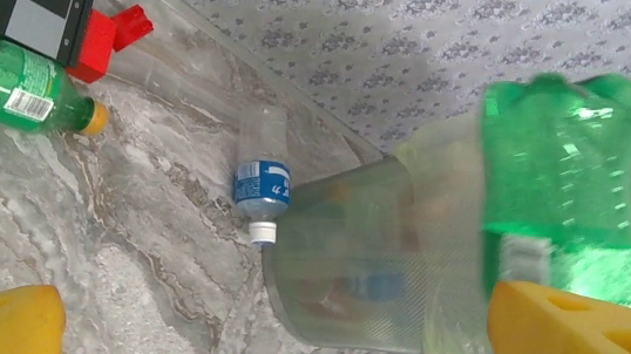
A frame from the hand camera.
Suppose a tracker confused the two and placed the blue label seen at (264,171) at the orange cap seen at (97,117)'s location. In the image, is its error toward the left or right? left
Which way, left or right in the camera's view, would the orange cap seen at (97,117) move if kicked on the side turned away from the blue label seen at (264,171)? right
